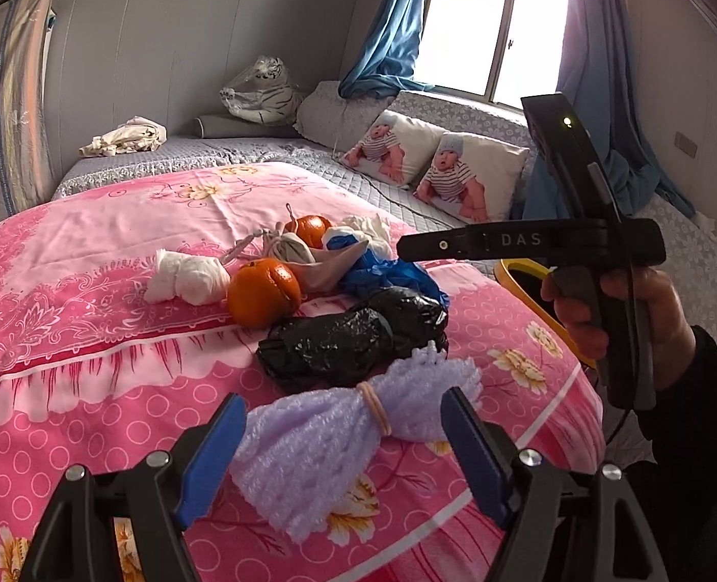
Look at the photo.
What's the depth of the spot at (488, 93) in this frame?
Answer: It's 151.2 cm away.
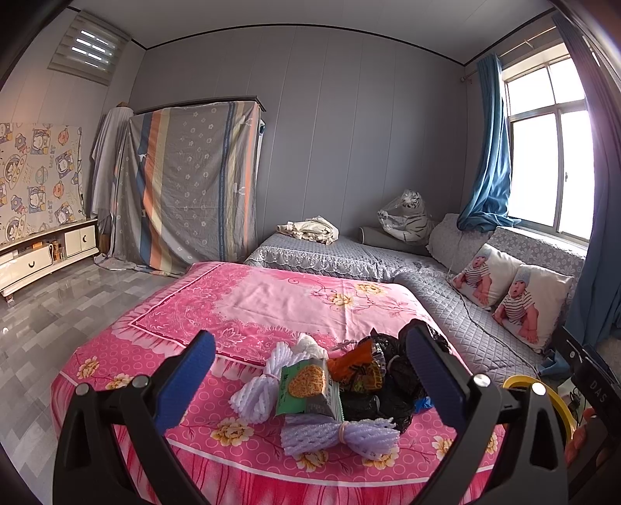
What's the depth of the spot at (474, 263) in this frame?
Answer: It's 126.7 cm away.
